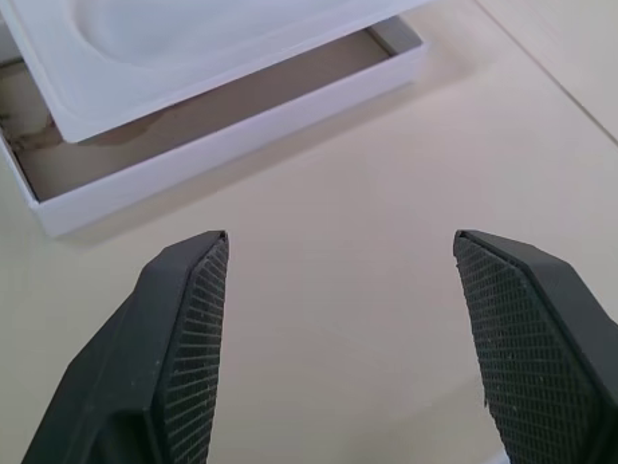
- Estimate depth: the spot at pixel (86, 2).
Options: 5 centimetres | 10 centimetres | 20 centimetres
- 20 centimetres
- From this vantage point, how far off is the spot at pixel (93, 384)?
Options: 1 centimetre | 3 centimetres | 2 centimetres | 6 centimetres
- 6 centimetres
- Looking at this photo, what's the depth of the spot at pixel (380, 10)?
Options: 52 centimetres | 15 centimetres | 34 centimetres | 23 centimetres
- 23 centimetres
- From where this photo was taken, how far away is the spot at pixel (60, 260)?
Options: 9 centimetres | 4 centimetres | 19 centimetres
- 19 centimetres
